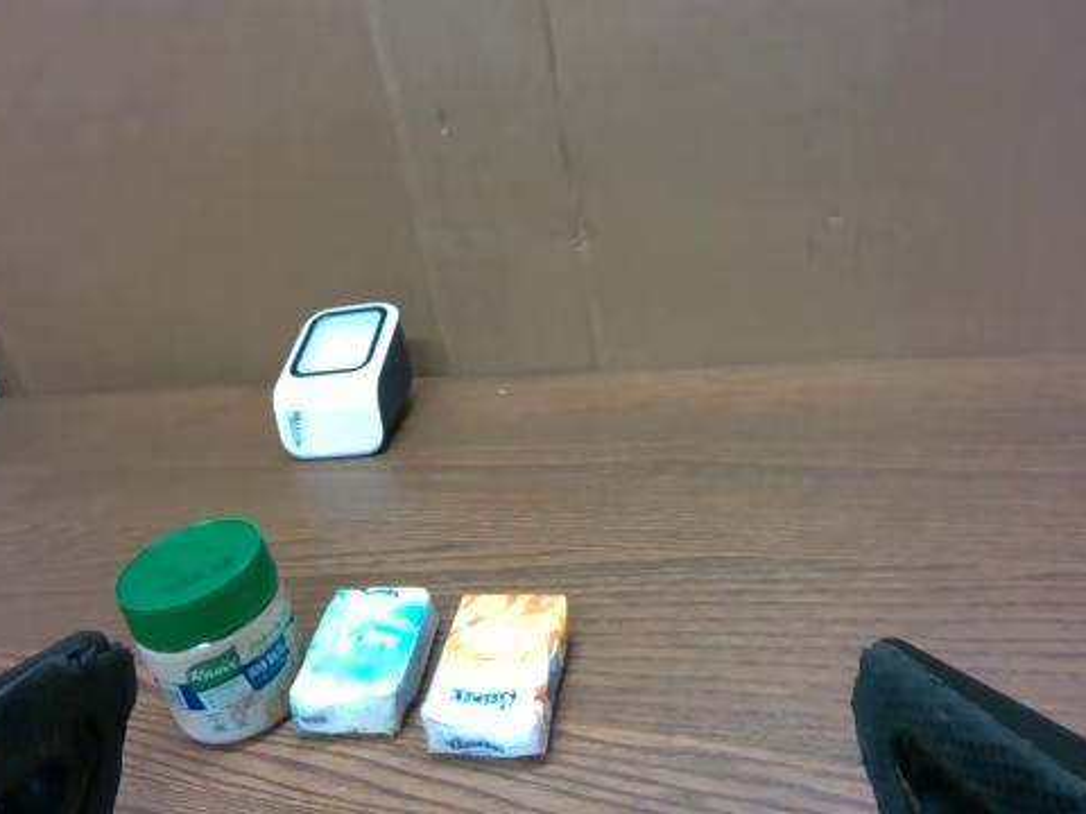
The width of the white-and-teal tissue pack is 5.5 centimeters.
Straight-line distance, the white-and-teal tissue pack at (356, 688) to the jar at (204, 602): 7.5 centimeters.
Measured from the camera, the jar at (204, 602) is 30.6 centimeters away.
